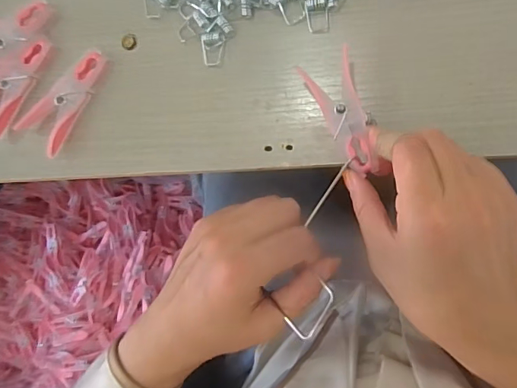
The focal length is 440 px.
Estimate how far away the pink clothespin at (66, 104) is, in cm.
31.1
